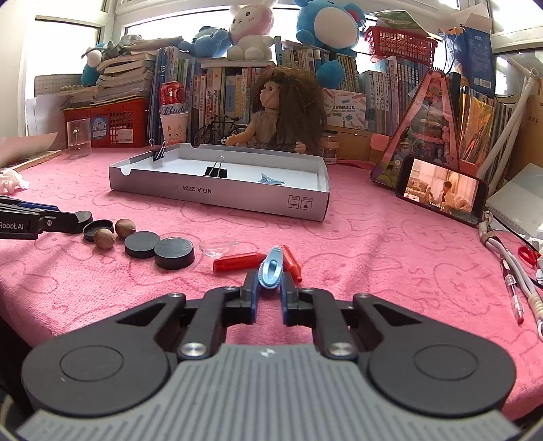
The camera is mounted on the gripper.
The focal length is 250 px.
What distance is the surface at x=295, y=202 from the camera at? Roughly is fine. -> 28 cm
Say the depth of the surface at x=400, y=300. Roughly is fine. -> 17 cm
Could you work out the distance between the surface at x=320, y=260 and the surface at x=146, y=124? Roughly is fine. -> 68 cm
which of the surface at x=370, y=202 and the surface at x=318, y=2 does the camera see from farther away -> the surface at x=318, y=2
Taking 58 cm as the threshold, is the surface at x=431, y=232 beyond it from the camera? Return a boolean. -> false
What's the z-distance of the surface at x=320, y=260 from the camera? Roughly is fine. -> 22 cm
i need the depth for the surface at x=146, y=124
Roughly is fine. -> 66 cm
